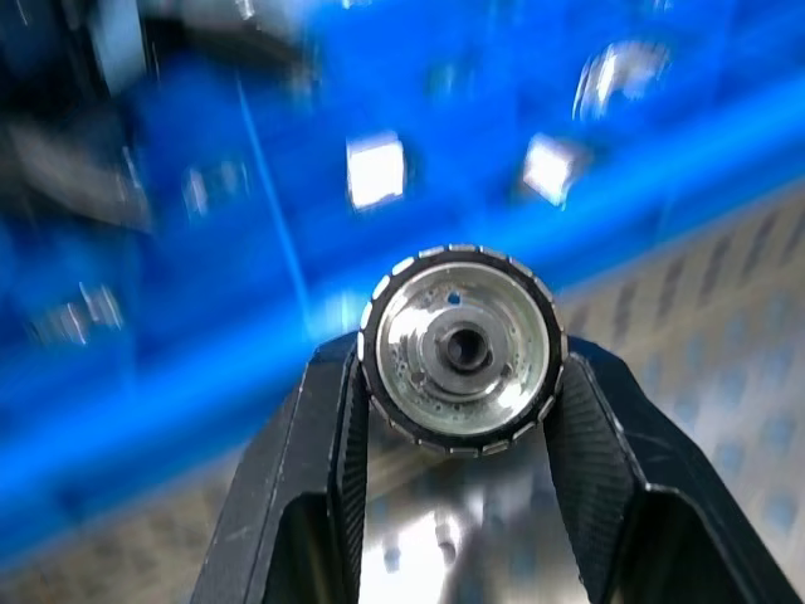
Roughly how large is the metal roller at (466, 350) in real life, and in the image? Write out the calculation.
Physical span ~ 3.5 cm
Edges: (362, 316), (560, 382)
Span in pixels = sqrt((560 - 362)**2 + (382 - 316)**2) = 209 px
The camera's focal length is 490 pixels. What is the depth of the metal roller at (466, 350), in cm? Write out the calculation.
Depth = focal length * physical span / span in pixels = 490 * 3.5 / 209 = 8.2 cm
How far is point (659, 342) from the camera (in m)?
0.144
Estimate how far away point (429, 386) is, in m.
0.084
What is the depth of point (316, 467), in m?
0.062
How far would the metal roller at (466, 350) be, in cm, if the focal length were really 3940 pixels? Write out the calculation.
Depth = focal length * physical span / span in pixels = 3940 * 3.5 / 209 = 66.0 cm
